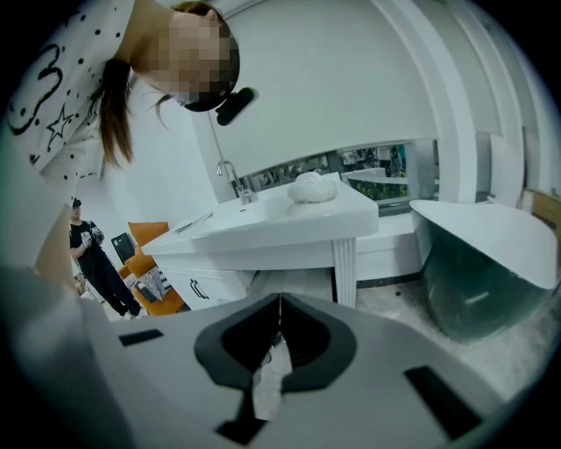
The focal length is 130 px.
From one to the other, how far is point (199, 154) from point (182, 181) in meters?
0.291

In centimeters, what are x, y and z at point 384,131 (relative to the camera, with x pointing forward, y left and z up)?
(56.3, -61.3, 56.0)

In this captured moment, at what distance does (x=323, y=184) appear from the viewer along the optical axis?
371mm

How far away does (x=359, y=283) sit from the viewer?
0.817 meters

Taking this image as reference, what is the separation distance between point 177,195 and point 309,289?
1218mm

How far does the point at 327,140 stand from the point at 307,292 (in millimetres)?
804

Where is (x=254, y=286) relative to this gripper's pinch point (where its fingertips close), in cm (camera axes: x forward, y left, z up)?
(32.6, 8.6, -16.0)

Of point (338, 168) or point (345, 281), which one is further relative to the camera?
point (338, 168)

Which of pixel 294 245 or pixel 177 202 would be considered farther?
pixel 177 202

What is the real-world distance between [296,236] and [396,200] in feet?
4.354

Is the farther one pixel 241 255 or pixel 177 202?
pixel 177 202

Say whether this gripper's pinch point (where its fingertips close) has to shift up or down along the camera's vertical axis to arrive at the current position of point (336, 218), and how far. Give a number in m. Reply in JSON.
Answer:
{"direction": "up", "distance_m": 0.064}

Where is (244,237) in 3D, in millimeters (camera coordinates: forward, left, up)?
(264, 74, -24)

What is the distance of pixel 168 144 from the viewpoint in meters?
0.763

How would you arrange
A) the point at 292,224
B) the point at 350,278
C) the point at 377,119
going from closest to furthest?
the point at 292,224, the point at 350,278, the point at 377,119

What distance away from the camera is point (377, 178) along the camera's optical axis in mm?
1218

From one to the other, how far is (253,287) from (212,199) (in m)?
0.707

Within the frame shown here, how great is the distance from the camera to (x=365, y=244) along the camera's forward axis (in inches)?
27.81

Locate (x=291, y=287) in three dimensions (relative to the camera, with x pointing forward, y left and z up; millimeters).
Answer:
(404, -33, -201)

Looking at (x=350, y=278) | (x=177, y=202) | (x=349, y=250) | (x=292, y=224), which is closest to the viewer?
(x=292, y=224)

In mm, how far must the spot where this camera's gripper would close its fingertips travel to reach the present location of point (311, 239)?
138

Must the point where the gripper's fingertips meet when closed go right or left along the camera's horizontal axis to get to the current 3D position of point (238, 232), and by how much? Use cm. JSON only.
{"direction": "left", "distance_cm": 8.0}

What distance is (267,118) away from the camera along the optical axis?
0.710 m

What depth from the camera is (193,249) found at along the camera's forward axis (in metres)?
0.335

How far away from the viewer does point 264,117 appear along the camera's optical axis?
711mm

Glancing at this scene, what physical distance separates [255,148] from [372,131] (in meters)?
0.752

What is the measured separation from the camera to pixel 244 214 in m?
0.649
